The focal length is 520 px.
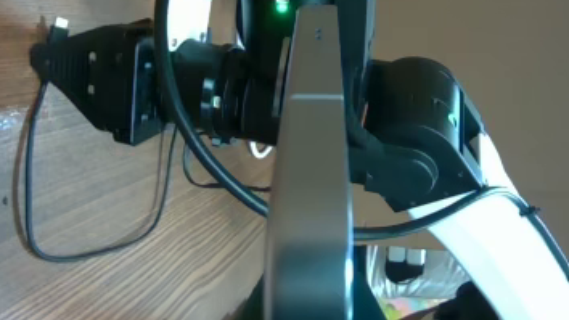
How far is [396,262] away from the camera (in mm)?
1523

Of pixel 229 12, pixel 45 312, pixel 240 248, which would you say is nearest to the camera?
pixel 45 312

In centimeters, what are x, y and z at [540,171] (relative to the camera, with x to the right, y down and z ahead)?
(49.5, 2.2, 98.1)

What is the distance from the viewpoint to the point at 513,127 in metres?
0.978

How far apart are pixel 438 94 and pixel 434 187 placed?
0.174ft

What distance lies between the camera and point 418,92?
0.288 meters

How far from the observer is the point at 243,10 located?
0.870ft

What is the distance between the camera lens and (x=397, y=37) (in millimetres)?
1008

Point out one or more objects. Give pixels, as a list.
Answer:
- dark slab (315,174)

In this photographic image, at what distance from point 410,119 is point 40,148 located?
0.844 feet

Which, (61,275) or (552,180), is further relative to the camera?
(552,180)

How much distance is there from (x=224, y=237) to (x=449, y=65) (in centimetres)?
57.4

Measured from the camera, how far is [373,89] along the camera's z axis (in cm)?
30.4

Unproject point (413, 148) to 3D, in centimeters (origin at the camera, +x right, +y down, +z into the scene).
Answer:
(6.9, -0.6, 27.6)

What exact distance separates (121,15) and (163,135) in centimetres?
12.9

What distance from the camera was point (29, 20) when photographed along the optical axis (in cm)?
35.0

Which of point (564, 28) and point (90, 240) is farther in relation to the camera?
point (564, 28)

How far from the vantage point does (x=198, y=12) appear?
13.44 inches
